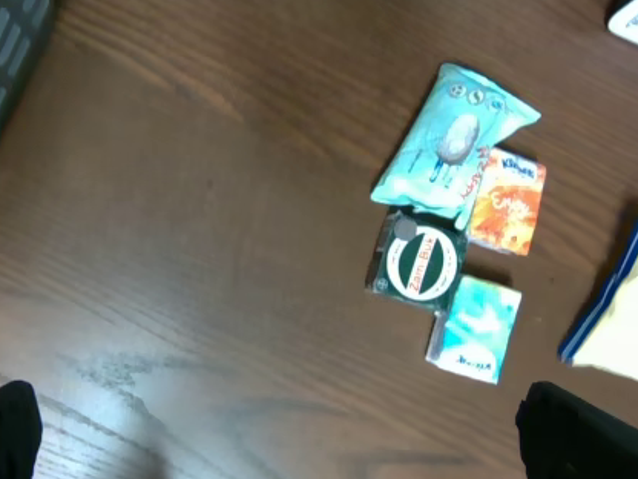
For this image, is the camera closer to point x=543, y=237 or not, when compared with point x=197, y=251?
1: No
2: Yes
1
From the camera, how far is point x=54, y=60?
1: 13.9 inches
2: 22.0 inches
1
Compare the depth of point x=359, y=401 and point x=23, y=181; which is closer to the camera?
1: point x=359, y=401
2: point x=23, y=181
2
